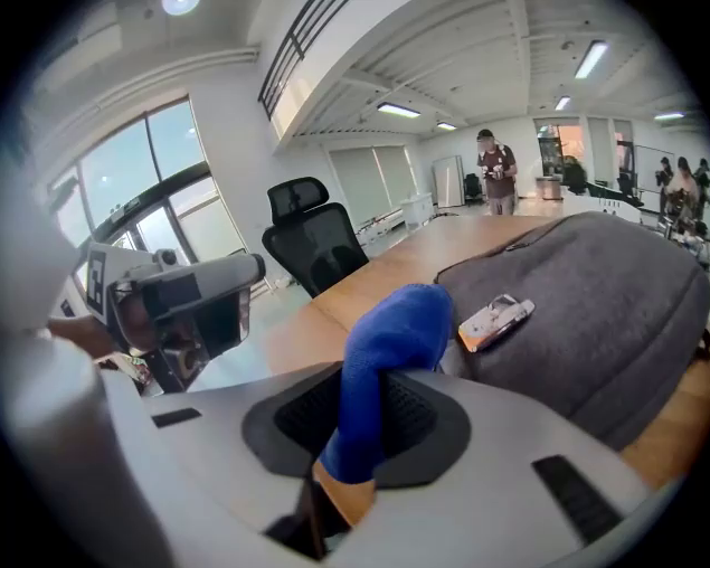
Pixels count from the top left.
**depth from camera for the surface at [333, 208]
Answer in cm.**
Its depth is about 94.2 centimetres.

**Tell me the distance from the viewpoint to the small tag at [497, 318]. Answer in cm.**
Its depth is about 14.5 centimetres.

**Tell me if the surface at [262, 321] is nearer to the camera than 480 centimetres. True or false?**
true

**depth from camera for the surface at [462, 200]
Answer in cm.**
Its depth is about 465.9 centimetres.

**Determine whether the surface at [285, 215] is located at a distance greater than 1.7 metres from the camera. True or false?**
false

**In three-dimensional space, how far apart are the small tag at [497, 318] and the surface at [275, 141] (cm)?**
About 405.4 centimetres, straight-line.

